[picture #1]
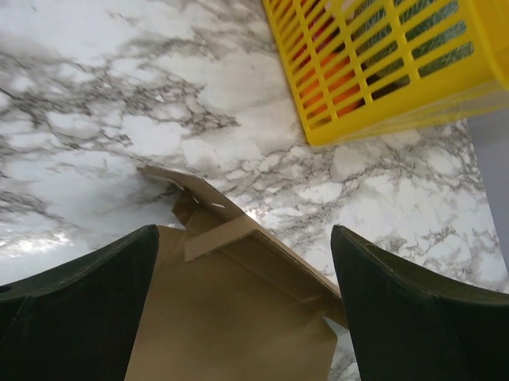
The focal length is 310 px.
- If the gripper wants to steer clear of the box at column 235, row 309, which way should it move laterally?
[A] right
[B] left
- A
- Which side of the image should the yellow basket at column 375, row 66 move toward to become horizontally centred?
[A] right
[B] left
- B
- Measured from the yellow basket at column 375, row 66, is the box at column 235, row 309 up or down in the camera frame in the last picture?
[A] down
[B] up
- A
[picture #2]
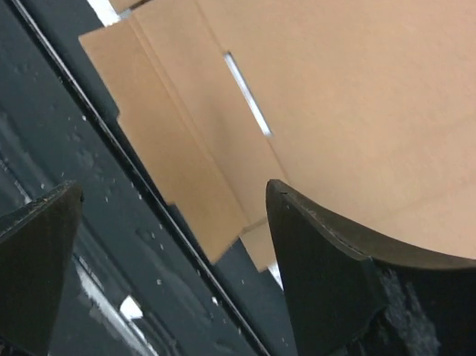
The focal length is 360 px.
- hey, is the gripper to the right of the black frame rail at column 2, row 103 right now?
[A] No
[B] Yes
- B
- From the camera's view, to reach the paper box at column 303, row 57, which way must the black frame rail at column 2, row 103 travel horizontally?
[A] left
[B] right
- B
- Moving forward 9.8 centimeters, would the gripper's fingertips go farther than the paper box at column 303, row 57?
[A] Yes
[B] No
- A
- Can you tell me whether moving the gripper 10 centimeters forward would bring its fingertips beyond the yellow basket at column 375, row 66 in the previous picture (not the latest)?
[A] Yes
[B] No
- B
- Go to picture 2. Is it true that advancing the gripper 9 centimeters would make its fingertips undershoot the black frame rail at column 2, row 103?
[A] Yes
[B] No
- B
